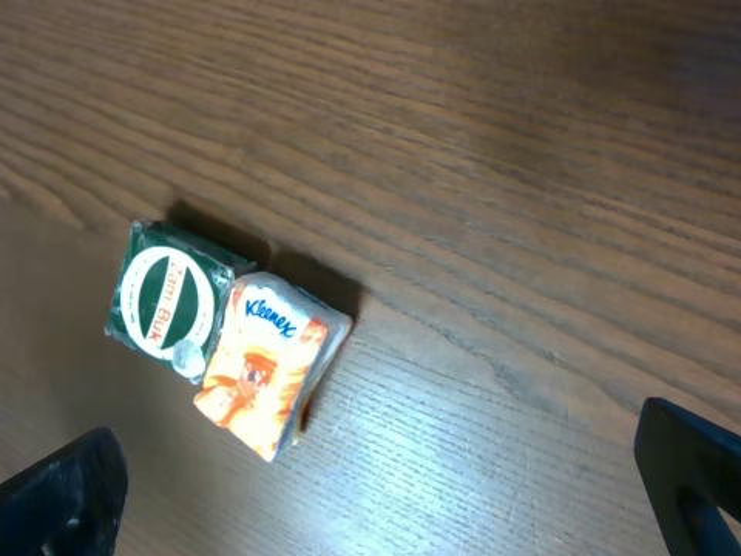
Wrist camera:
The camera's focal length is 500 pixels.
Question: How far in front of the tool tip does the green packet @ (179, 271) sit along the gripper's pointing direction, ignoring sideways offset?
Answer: 144 millimeters

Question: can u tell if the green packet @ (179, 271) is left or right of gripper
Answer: left

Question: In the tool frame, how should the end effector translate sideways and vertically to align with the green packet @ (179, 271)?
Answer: left: 89 millimeters / down: 25 millimeters

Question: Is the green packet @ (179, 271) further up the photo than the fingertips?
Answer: yes

